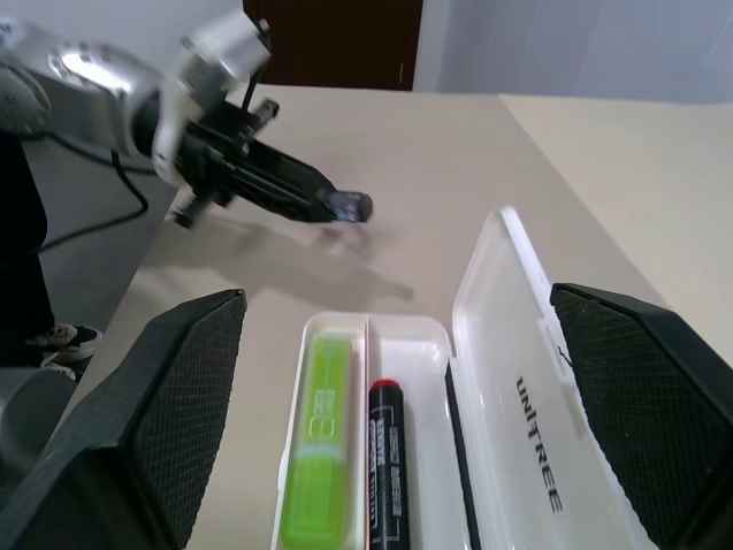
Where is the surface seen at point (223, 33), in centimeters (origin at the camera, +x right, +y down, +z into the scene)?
(-7.0, -11.8, 21.8)

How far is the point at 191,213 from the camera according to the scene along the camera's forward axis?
0.278 metres

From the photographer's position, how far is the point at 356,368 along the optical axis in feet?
0.833

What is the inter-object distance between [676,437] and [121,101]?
30.4 centimetres

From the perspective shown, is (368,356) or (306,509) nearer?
(306,509)

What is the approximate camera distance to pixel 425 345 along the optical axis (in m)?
0.274

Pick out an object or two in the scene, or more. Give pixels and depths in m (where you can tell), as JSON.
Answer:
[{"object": "beige worktop", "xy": [425, 182]}, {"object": "small dark cylinder", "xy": [350, 206], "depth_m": 0.269}, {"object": "pencil case", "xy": [483, 435], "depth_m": 0.213}, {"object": "lime-green highlighter", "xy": [315, 459], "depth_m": 0.202}, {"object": "red marker", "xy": [383, 464], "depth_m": 0.199}]

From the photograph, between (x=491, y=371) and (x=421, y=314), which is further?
(x=421, y=314)

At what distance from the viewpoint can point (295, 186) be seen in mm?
267

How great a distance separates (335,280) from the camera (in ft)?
1.048

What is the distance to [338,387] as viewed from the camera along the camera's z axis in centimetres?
23.2

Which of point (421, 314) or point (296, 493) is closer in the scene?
point (296, 493)

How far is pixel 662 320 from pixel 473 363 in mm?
172

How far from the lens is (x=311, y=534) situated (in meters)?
0.178

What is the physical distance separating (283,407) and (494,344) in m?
0.113

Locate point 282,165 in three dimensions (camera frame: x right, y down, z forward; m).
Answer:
(-0.050, -0.066, 0.270)

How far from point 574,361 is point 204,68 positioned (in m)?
0.219

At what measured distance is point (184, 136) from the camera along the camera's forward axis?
0.254m
